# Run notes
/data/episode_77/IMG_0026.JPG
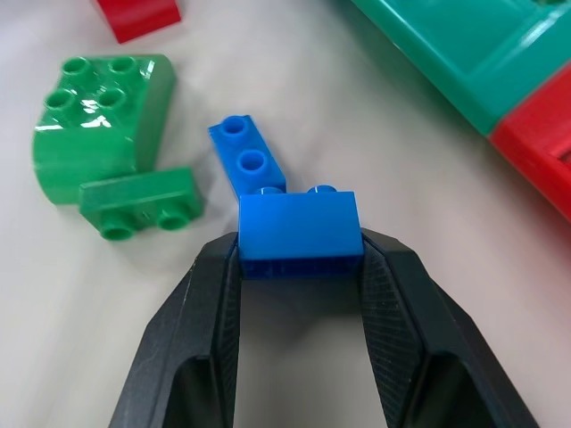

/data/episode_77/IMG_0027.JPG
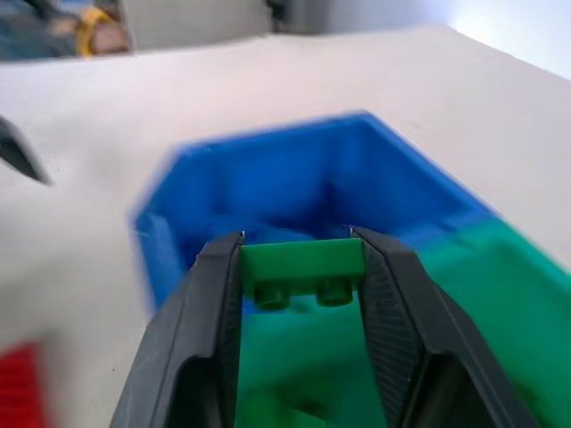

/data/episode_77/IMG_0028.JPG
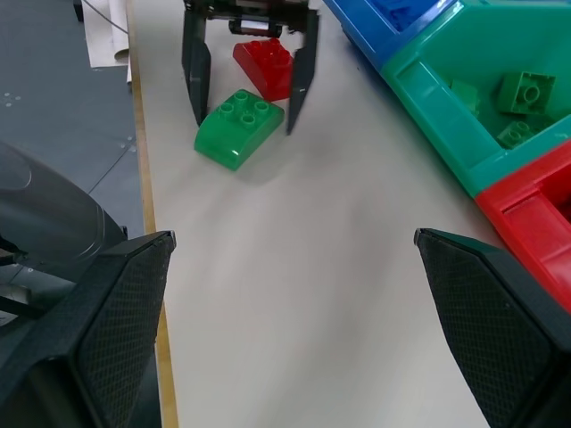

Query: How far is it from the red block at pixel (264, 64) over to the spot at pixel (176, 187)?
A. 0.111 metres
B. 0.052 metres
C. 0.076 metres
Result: A
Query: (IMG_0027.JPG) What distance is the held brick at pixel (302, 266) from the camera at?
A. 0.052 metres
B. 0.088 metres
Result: B
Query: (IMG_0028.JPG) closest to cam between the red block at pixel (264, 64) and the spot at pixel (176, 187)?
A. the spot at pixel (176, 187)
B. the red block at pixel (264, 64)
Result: A
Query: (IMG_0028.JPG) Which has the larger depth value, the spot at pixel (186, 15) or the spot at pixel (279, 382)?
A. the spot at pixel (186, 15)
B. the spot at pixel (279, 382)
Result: A
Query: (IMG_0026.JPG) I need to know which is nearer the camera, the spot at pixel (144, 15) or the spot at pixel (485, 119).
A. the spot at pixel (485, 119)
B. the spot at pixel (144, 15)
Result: A
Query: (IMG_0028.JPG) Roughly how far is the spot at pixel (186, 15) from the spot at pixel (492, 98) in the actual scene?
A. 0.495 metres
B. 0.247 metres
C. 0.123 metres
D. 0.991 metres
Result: B
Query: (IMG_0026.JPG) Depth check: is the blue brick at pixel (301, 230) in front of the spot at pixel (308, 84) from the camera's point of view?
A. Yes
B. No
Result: A
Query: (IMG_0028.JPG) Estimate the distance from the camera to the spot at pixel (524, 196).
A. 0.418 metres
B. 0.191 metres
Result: B
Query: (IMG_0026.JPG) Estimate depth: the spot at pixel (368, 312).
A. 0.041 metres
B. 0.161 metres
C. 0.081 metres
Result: C
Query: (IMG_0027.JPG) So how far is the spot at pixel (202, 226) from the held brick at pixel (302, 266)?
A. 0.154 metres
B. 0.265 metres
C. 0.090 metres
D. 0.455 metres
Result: A
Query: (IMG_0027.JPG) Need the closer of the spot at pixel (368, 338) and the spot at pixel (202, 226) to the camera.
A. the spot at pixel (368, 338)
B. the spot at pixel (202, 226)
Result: A
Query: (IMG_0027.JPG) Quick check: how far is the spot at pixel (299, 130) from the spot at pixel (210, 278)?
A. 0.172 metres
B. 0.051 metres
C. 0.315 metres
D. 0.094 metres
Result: A
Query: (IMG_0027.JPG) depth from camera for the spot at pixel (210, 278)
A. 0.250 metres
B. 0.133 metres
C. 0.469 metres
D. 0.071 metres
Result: D
